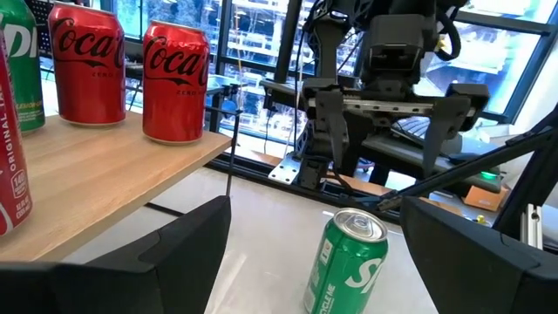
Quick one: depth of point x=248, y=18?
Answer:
Around 124.0 inches.
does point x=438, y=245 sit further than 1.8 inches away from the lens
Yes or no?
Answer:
yes
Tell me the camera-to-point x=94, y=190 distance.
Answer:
Approximately 8.0 inches.
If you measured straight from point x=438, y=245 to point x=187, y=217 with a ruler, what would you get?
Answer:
About 2.9 inches, straight-line.
